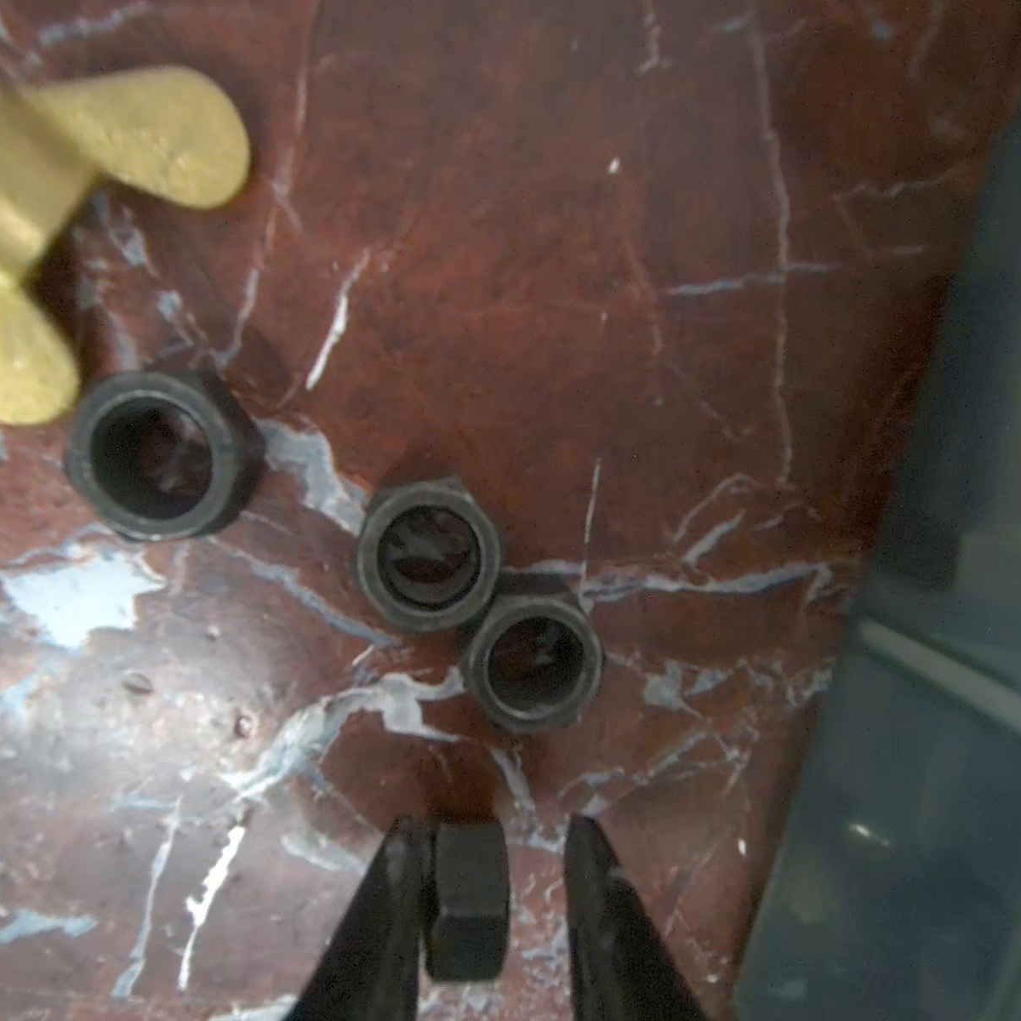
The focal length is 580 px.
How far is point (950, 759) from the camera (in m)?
0.08
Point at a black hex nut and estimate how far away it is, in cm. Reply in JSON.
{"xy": [160, 491], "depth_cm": 8.2}
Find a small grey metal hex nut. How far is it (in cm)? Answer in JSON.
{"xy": [426, 544], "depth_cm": 9.2}
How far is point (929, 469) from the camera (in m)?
0.09
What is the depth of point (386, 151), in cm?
8.1
